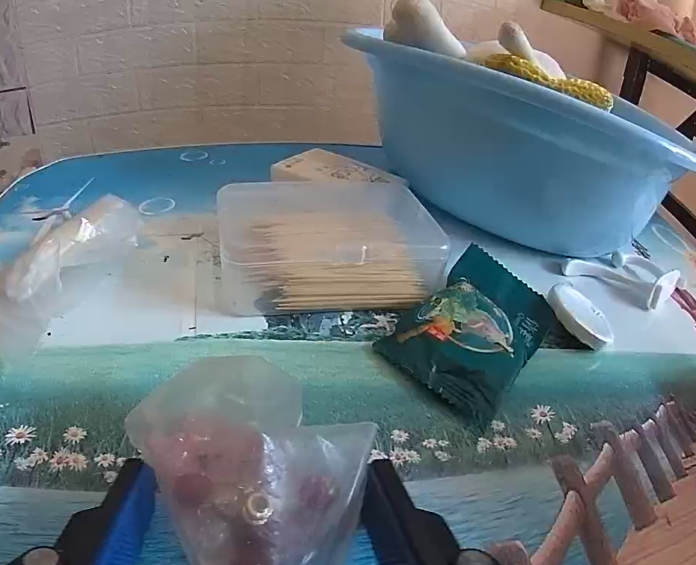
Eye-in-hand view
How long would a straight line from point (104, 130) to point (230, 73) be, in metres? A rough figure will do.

The estimated distance from point (230, 73) to point (104, 130) is 0.24 m.

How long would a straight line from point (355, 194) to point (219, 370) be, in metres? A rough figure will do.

The estimated distance from point (219, 370) to point (355, 194) is 0.10 m.

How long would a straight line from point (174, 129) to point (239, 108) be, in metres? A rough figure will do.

The estimated distance from point (239, 108) to point (174, 129) is 0.11 m.

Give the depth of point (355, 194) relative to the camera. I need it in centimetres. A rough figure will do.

The distance from the camera to point (355, 194) is 21 cm.

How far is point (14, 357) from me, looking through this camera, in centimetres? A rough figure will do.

Measured from the camera, point (14, 357) is 14 cm away.

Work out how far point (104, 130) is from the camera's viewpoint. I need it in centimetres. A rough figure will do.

Point (104, 130) is at a depth of 68 cm.

